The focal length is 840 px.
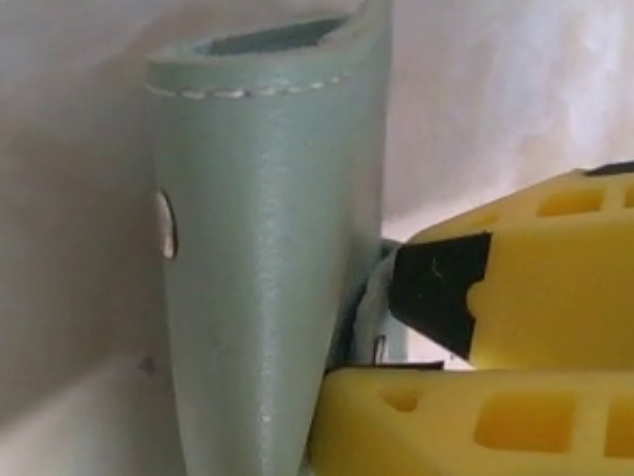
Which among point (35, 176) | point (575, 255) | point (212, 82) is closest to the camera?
point (212, 82)

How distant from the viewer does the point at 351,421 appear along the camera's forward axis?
0.098m

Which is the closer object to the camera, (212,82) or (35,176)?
(212,82)

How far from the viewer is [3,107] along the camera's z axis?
0.095m

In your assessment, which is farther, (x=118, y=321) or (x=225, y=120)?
(x=118, y=321)

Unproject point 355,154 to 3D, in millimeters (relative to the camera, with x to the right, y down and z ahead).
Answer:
(4, -9, 90)

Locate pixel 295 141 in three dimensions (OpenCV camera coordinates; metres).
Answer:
(-0.002, -0.009, 0.076)

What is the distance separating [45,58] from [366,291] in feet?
0.176

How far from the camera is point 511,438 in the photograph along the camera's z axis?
0.093m

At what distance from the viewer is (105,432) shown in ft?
0.389

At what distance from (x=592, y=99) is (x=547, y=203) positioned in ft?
0.365

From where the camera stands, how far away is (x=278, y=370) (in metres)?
0.083

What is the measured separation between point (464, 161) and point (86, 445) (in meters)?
0.108

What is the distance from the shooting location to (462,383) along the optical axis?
9.7 cm

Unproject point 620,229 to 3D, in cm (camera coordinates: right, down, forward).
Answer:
(4.5, -0.1, 12.9)

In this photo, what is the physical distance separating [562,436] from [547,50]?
0.464 ft

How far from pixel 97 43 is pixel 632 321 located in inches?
3.54

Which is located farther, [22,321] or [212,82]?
[22,321]

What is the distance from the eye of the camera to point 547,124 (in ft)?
0.726

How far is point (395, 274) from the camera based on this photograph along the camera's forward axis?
142 mm

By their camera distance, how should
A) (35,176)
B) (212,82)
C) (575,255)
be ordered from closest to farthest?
(212,82) < (35,176) < (575,255)

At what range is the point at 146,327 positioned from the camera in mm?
121
